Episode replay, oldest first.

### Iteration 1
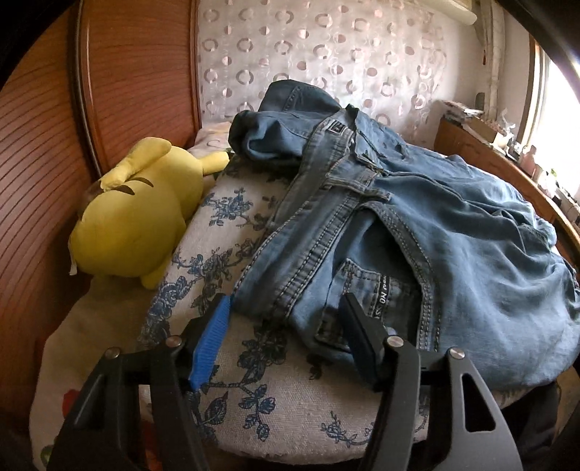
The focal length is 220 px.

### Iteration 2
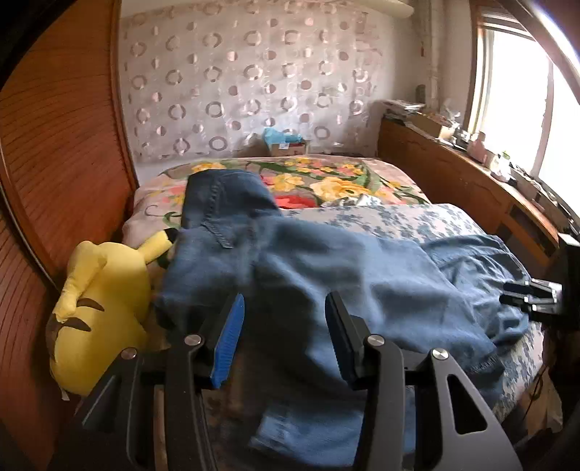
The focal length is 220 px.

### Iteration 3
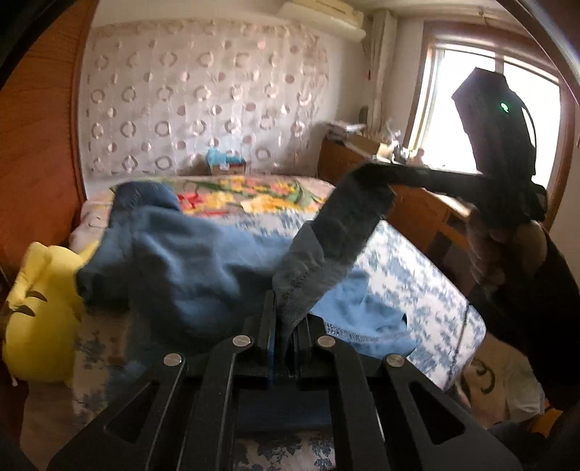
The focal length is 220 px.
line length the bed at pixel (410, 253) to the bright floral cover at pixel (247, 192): 88.7 centimetres
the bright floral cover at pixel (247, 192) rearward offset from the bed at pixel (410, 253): 69.7 centimetres
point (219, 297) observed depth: 18.0 centimetres
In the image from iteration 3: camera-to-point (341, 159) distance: 183.3 centimetres
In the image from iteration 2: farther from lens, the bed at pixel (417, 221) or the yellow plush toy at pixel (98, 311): the bed
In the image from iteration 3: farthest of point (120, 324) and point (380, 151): point (380, 151)
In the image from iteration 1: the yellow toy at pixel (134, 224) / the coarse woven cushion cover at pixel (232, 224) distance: 21.6 centimetres
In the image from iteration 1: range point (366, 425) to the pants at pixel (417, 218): 13.6 centimetres
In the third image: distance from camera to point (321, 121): 186.0 centimetres
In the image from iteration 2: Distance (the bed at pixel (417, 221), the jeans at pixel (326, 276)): 31.8 centimetres
